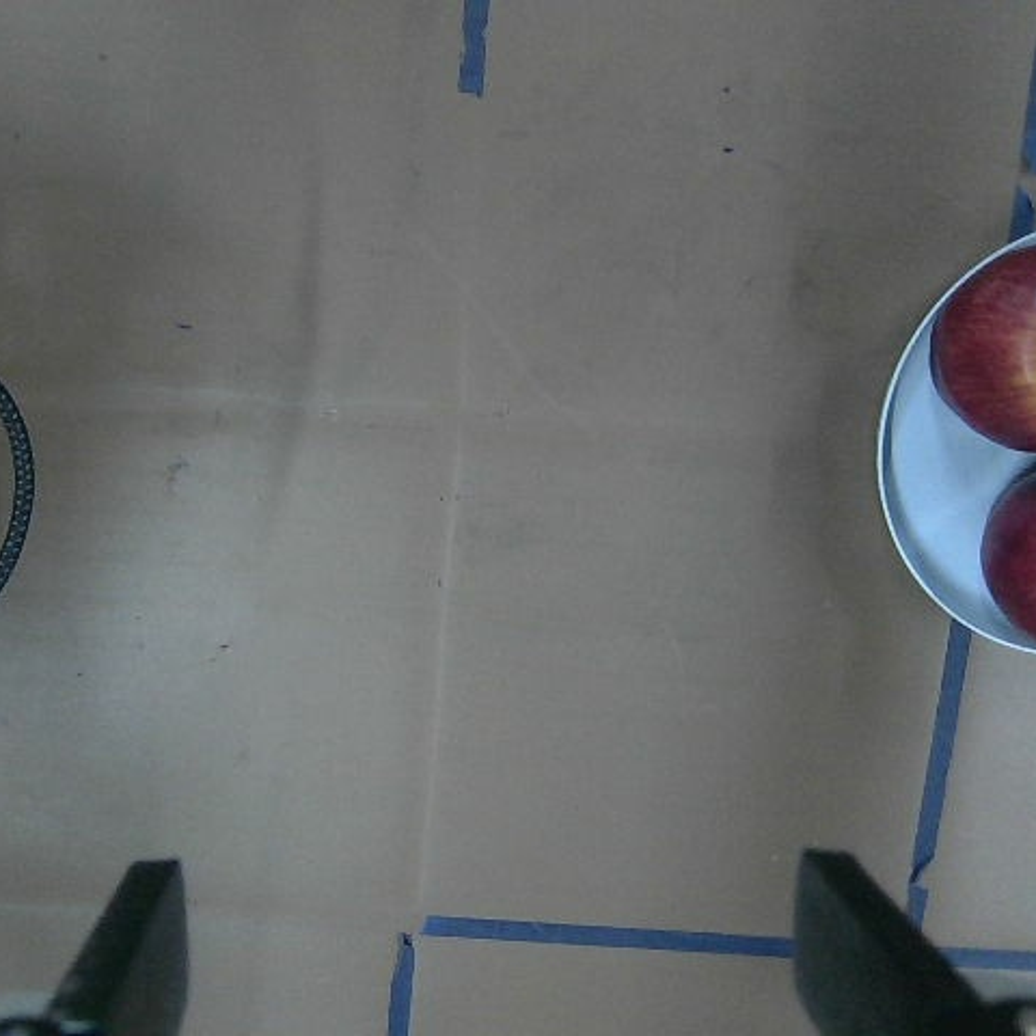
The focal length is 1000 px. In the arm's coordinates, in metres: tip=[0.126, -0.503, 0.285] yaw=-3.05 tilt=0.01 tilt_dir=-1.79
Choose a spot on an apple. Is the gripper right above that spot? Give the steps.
Apple: pixel (1013, 357)
Spot straight below the gripper: (440, 595)
Offset right in the image ≈ 0.205 m
Offset up in the image ≈ 0.094 m
Image right, in the arm's axes = (cos(yaw), sin(yaw)) = (cos(-3.05), sin(-3.05)) = (-0.996, -0.091)
Image up, in the arm's axes = (-sin(yaw), cos(yaw)) = (0.091, -0.996)
Move = offset right × image right + offset up × image up = 0.205 × (-0.996, -0.091) + 0.094 × (0.091, -0.996) = (-0.196, -0.112) m
Target = tip + move = (0.126, -0.503) + (-0.196, -0.112) = (-0.070, -0.615) m
Distance to move = √((-0.196)² + (-0.112)²) = 0.226 m
Lined up (within 0.02 m)? 0.226 ≥ 0.02, so no
